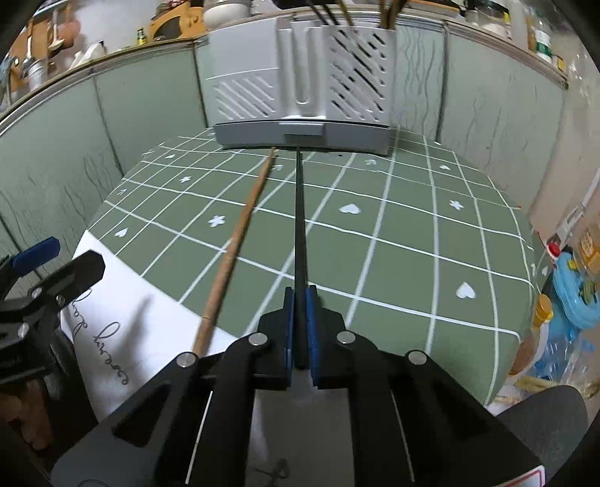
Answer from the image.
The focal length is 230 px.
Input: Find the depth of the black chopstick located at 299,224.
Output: That's 0.166 m.
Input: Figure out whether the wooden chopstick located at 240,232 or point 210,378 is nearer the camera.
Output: It's point 210,378.
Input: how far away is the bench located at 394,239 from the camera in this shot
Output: Approximately 0.156 m.
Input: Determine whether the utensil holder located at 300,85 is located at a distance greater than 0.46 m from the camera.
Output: No.
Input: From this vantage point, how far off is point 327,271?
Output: Roughly 0.141 m from the viewpoint.
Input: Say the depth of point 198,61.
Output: Approximately 0.656 m.
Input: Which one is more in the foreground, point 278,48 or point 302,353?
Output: I'd say point 302,353.
